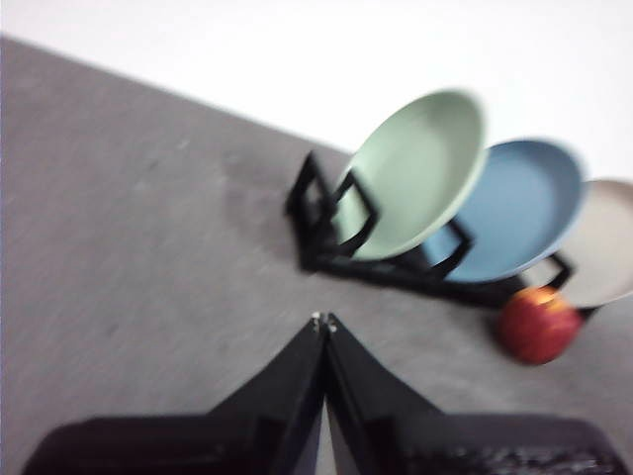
Length of the straight line joining the surface at (347,51) and the surface at (147,216)? (in centimeters) -> About 46.9 centimetres
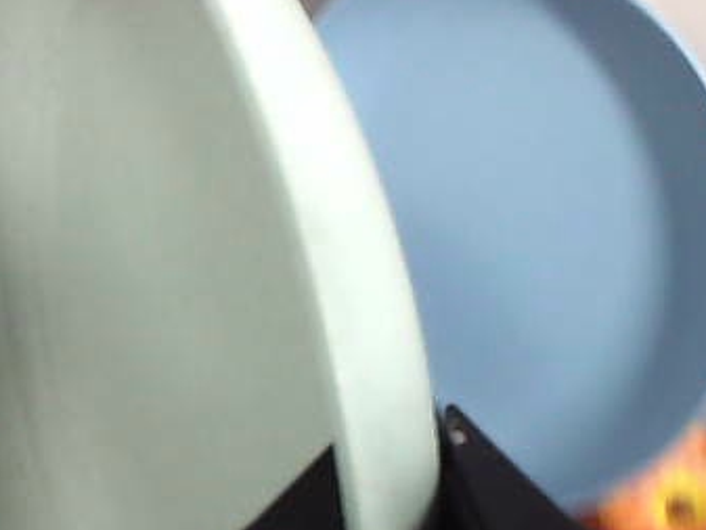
Length of the straight line joining the surface at (313,327) and the surface at (61,508)? (in centimeters) -> About 16.0 centimetres
